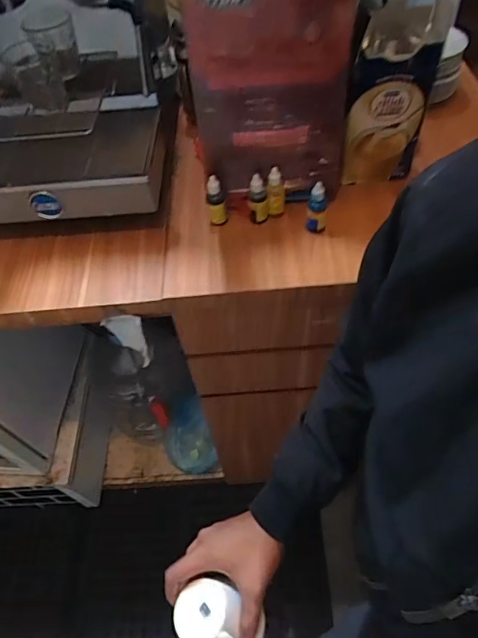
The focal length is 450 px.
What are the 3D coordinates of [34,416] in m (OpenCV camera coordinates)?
(-0.586, 0.278, 1.287)

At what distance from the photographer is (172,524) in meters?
1.490

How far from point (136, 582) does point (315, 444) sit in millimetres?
1185

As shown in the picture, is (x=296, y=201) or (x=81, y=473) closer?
(x=296, y=201)

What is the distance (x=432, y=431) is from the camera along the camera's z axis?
0.859 feet

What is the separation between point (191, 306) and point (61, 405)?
839 millimetres

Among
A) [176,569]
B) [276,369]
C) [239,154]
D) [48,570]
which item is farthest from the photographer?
[48,570]

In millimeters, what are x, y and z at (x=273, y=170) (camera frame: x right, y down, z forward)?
(52, -225, 681)

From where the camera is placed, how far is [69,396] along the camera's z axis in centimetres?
132.9

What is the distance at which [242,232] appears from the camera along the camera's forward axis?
730 millimetres

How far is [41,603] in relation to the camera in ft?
4.368

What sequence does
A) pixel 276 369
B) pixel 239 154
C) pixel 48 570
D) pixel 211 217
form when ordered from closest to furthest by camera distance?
pixel 239 154
pixel 211 217
pixel 276 369
pixel 48 570

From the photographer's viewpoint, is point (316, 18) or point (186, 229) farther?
point (186, 229)

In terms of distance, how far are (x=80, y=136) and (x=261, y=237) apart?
312 mm

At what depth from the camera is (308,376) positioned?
888 mm

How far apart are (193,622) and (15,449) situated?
0.794m

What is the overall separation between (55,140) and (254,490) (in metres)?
1.277

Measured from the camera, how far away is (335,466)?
0.496 metres

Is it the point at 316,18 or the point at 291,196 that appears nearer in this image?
the point at 316,18

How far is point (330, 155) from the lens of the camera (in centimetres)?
71.7

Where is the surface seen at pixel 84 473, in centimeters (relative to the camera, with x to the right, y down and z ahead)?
(-49.0, 48.8, 142.5)

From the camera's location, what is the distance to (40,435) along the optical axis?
130.2 cm

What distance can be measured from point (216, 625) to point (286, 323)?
42.0 cm
